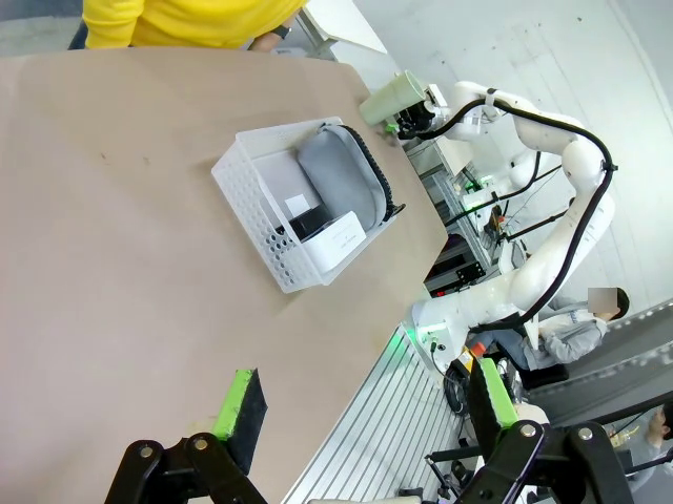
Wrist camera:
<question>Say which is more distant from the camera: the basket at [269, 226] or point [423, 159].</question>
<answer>point [423, 159]</answer>
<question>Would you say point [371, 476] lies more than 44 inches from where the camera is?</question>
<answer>No.</answer>
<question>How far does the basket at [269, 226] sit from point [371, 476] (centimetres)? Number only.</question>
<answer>55.5</answer>
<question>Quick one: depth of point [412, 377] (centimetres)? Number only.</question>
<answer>93.5</answer>
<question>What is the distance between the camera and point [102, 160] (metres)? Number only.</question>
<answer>0.349</answer>
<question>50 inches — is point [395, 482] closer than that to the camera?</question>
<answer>Yes.</answer>
